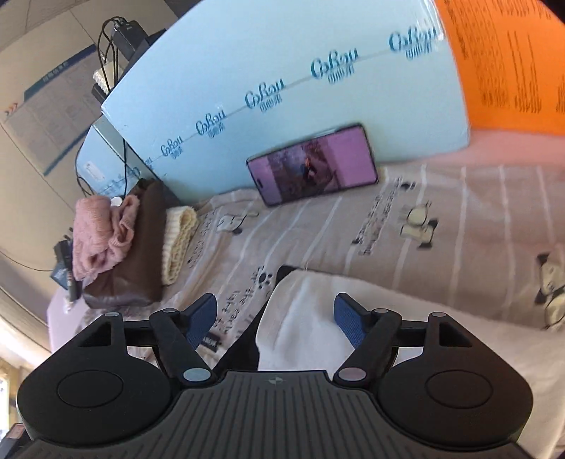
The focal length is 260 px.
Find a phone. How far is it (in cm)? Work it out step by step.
Location: (330, 161)
Edge pixels: (305, 139), (318, 195)
Size in pixels = √((318 - 305)² + (195 - 139)²) = 57 px
Actual size ≈ 7.0 cm
Depth = focal length × actual size / size in pixels = 260 × 7.0 / 57 = 31.9 cm
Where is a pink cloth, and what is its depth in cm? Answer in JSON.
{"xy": [102, 230], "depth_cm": 34.7}
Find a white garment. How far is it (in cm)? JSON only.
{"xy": [299, 335], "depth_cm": 17.1}
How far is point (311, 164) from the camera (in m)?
0.304
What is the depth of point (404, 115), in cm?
23.5
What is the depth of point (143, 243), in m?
0.356
